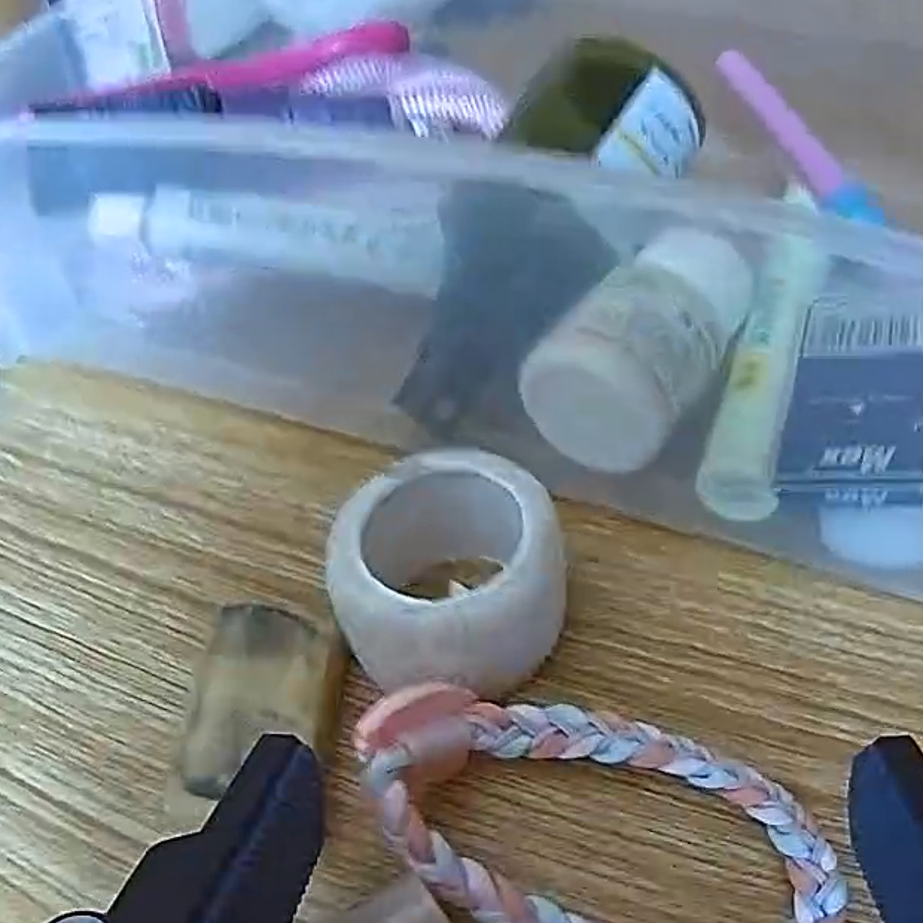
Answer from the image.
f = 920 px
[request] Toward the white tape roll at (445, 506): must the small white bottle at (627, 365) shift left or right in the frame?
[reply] left
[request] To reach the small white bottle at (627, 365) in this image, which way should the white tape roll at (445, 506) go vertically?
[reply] up
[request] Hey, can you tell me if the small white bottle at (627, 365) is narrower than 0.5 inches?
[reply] no
